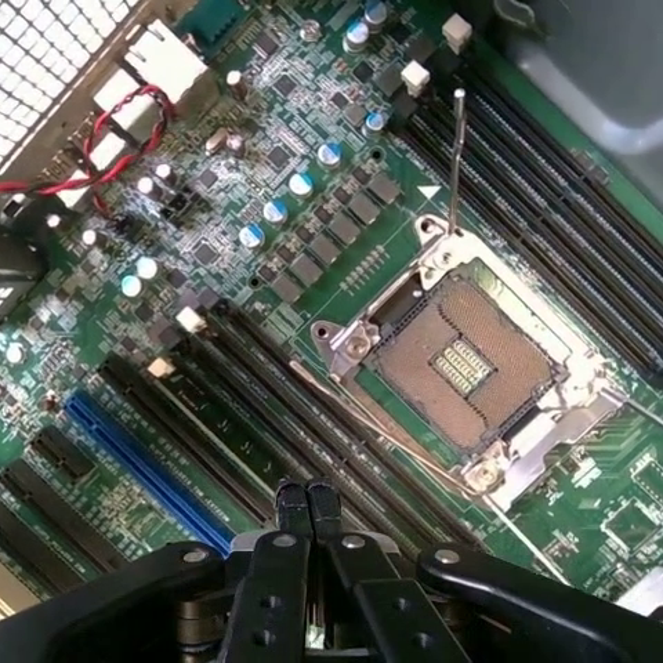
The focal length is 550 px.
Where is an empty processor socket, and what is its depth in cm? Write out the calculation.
Position in the image: (466, 359)
Edges: (409, 311), (517, 420)
Apparent size = sqrt((517 - 409)**2 + (420 - 311)**2) = 153 px
Actual size ~ 5.9 cm
Depth = focal length * actual size / apparent size = 550 * 5.9 / 153 = 21.2 cm
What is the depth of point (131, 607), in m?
0.086
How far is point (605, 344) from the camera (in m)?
0.204
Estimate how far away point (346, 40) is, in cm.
19.8
